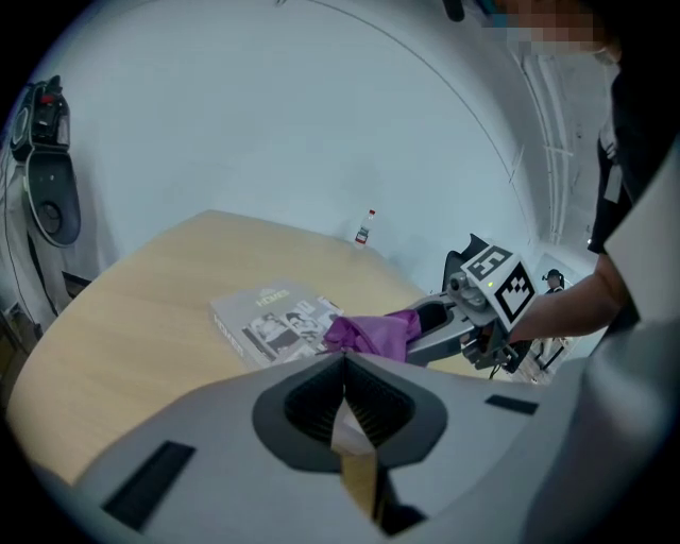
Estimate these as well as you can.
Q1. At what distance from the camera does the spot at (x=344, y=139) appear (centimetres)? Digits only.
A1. 71.7

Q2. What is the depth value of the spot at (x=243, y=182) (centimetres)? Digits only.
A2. 68.3

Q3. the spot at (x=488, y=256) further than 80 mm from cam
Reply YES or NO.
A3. YES.

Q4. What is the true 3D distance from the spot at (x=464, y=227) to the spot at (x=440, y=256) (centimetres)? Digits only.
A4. 39.5

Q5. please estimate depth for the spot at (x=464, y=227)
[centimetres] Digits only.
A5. 129.8

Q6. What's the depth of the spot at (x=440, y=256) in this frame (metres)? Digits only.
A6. 1.353

